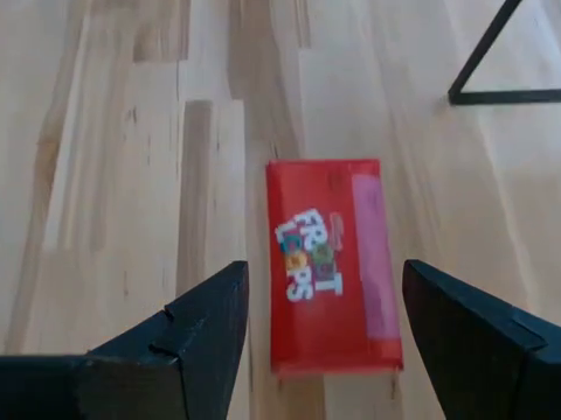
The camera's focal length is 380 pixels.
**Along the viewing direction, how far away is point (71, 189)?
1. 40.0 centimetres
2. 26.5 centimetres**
2.

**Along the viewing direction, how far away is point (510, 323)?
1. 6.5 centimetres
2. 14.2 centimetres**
1.

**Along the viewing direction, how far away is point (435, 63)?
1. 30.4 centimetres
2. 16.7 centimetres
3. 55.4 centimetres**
1.

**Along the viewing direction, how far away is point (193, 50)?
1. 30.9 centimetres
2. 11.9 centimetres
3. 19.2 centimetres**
1.

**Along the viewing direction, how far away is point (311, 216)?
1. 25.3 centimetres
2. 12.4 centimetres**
2.

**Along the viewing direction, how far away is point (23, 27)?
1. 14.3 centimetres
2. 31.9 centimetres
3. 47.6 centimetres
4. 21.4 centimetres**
2.

